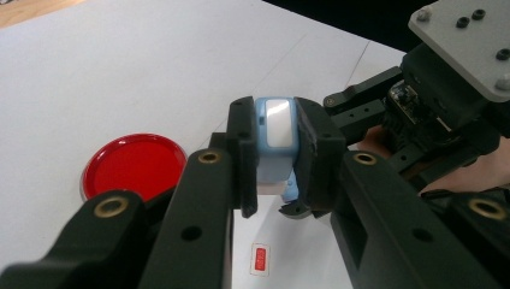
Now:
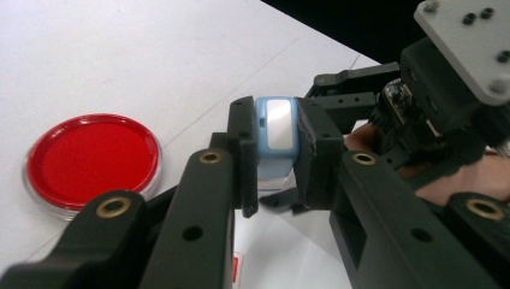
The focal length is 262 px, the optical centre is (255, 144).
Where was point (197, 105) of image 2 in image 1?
[216, 114]
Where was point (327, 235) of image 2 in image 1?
hidden
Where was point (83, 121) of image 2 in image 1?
[121, 142]
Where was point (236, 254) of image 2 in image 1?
[262, 246]
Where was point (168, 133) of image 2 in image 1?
[193, 144]
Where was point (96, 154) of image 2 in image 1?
[136, 170]
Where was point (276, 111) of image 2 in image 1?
moved
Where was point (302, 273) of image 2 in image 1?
[324, 259]
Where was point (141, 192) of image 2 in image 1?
hidden
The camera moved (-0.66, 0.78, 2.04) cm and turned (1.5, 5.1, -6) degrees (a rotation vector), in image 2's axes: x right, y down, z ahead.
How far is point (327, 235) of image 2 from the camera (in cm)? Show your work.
In image 1: hidden, so can't triangulate
Estimated depth ≈ 20.0 cm
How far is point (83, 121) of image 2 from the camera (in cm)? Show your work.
In image 1: (121, 142)
Lens distortion: small
With the camera's turn undone = (121, 142) rotated by (-1.5, -5.1, 6) degrees = (91, 133)
Disparity in y = 133 - 121 = 12 px
Pixels from centre = 133 - 144 = -11 px
Depth = (focal length × move down - pixels from centre × move ahead) / disparity = (262 × 0.78 - (-11) × 2.04) / 12 = (204.36 - (-22.44)) / 12 = 226.8 / 12 = 18.9 cm
